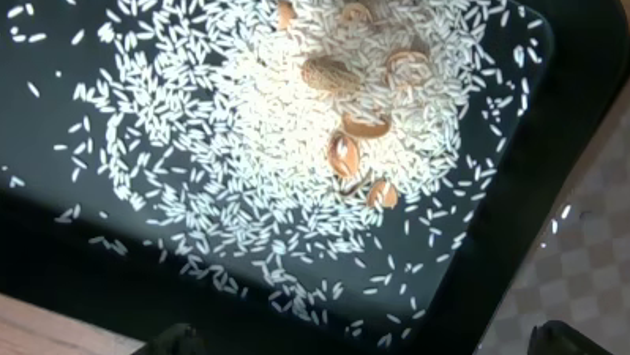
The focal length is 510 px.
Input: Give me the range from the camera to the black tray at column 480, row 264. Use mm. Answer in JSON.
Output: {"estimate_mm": 219}
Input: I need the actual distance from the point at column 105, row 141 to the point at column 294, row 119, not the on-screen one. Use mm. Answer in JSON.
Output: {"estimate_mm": 80}
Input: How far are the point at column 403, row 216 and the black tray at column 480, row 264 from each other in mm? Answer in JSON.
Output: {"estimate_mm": 39}
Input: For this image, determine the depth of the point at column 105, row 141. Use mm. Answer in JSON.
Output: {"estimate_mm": 223}
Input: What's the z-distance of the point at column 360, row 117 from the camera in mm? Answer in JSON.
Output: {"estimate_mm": 208}
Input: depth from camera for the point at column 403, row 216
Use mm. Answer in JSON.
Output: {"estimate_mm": 225}
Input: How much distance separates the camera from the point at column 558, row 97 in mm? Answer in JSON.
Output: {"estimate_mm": 203}
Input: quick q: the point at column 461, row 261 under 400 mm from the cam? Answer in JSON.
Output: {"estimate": true}
